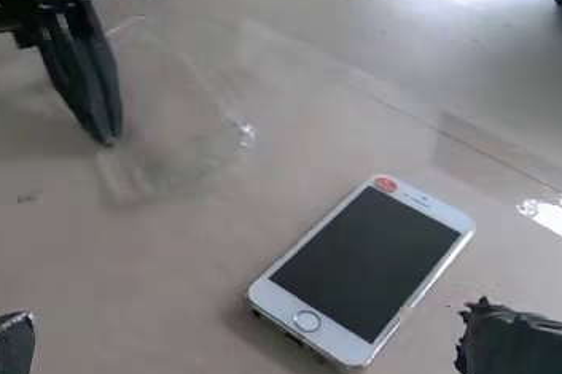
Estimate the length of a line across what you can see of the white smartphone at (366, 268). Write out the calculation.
Physical size ≈ 5.7 cm
Edges: (315, 227), (413, 306)
Size in the image = √((413 − 315)² + (306 − 227)²) = 126 px
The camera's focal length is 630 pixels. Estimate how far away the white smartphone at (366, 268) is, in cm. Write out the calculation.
Depth = focal length × physical size / size in the image = 630 × 5.7 / 126 = 28.5 cm
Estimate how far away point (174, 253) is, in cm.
28.3
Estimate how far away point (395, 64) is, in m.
0.423
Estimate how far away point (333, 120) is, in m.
0.368
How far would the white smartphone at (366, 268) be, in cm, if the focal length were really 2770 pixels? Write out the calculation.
Depth = focal length × physical size / size in the image = 2770 × 5.7 / 126 = 125.3 cm
